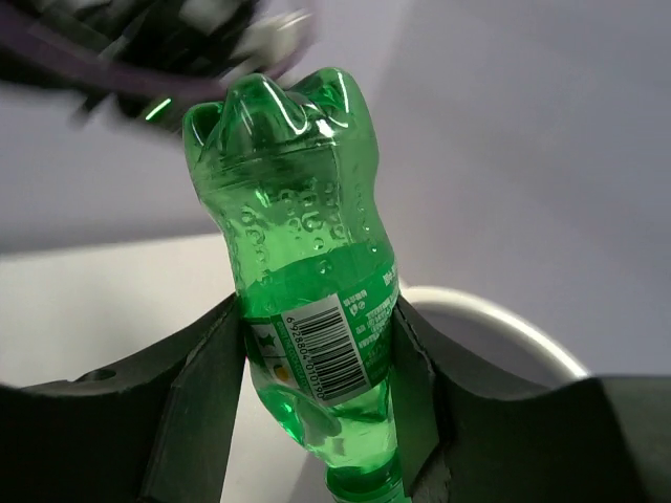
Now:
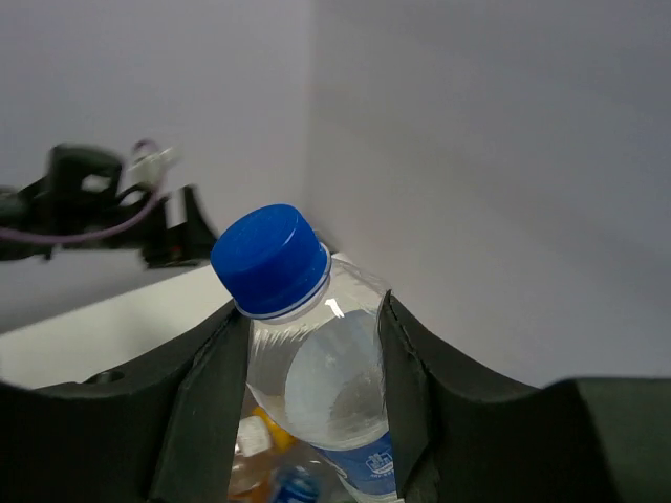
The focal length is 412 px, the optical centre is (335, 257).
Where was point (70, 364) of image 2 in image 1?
[73, 317]
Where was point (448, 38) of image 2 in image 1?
[567, 46]
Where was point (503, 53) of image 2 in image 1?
[631, 71]
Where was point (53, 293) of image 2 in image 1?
[51, 232]
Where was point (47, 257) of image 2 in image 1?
moved
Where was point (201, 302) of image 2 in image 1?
[225, 272]
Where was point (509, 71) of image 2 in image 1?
[633, 89]
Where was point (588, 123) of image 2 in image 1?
out of view
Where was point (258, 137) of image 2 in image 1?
hidden
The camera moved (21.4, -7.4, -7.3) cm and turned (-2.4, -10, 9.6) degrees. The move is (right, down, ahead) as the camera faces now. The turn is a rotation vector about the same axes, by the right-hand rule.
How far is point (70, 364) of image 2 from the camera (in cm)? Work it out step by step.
Same point in image 1: (73, 317)
Lens distortion: small
Without the rotation = (73, 317) rotated by (2.4, 10, -9.6) degrees = (176, 328)
Shift in x = 176 − 70 = 106 px
Pixels from centre = 176 − 335 = -159 px
Depth = (focal length × move right − pixels from centre × move ahead) / shift = (412 × 21.4 − (-159) × (-7.3)) / 106 = (8816.8 − 1160.7) / 106 = 7656.1 / 106 = 72.2 cm
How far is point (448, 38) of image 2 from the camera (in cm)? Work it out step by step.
Same point in image 1: (567, 46)
Lens distortion: small
Without the rotation = (567, 46) rotated by (2.4, 10, -9.6) degrees = (633, -51)
Shift in x = 633 − 448 = 185 px
Pixels from centre = 633 − 335 = 298 px
Depth = (focal length × move right − pixels from centre × move ahead) / shift = (412 × 21.4 − 298 × (-7.3)) / 185 = (8816.8 − (-2175.4)) / 185 = 10992.2 / 185 = 59.4 cm
